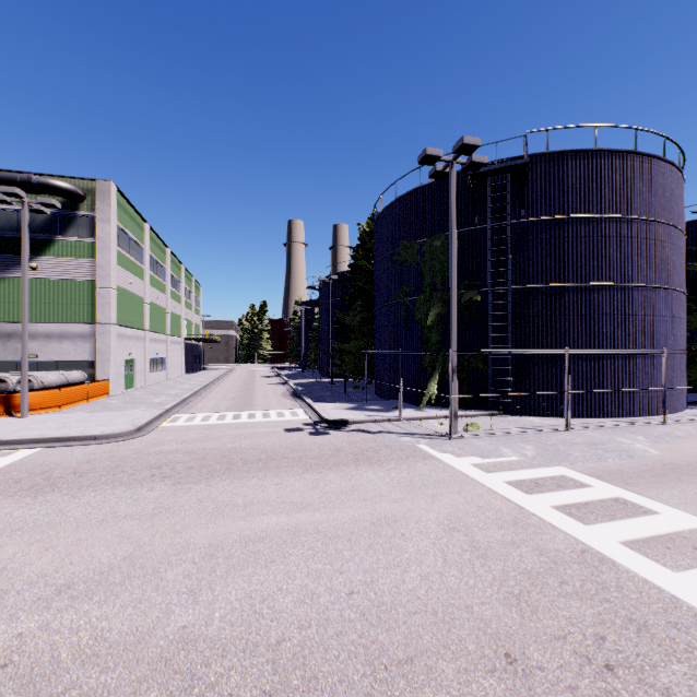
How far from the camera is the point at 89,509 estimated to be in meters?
7.08

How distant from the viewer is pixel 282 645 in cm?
378

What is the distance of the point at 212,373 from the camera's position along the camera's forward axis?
54872 millimetres

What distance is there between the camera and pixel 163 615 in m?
4.21

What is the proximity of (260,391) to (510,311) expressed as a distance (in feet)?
64.3

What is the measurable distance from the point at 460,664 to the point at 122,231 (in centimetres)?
3258

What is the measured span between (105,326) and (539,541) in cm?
2769

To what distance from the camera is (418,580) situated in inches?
191

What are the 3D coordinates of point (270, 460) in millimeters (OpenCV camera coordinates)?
(-2290, 3281, 10242)

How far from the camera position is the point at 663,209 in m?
16.7

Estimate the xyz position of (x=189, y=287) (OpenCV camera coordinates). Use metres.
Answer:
(-24.36, -9.29, 53.56)

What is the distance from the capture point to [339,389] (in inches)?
1121

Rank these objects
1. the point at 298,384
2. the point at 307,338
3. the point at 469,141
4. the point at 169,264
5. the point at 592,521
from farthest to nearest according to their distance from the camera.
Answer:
1. the point at 307,338
2. the point at 169,264
3. the point at 298,384
4. the point at 469,141
5. the point at 592,521

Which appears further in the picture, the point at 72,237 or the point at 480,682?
the point at 72,237

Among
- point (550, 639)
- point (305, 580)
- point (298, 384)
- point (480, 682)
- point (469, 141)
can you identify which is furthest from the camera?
point (298, 384)

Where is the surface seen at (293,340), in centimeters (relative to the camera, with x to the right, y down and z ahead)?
(-1157, -171, 7325)

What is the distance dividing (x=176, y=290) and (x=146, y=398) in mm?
23966

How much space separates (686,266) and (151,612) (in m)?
34.8

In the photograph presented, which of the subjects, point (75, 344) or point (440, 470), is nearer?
point (440, 470)

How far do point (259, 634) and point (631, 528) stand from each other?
649cm

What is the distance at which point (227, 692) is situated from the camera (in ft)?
10.7

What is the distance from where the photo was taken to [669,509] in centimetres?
697

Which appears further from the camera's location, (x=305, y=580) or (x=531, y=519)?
(x=531, y=519)
